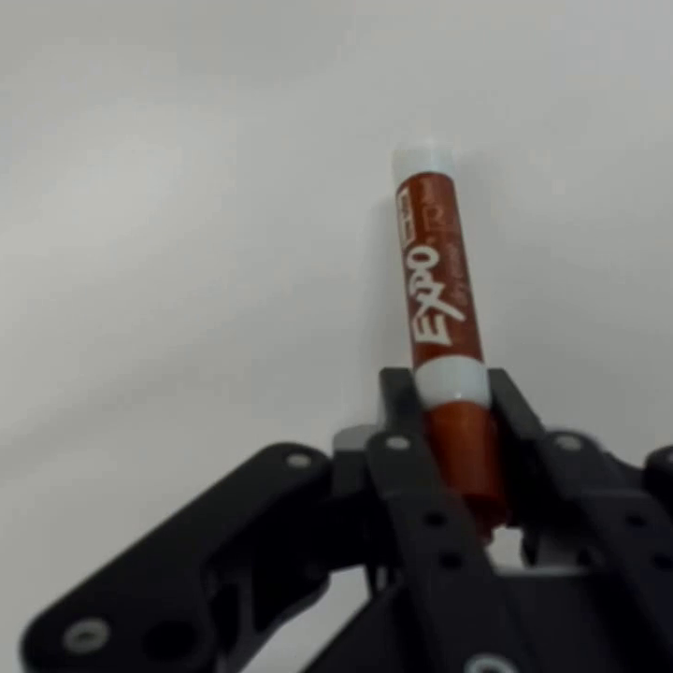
Measure the width of the marker from the image.
For the marker, the width is 1.6 centimetres.

Depth to the marker, please.
The marker appears at a camera distance of 16.9 centimetres.

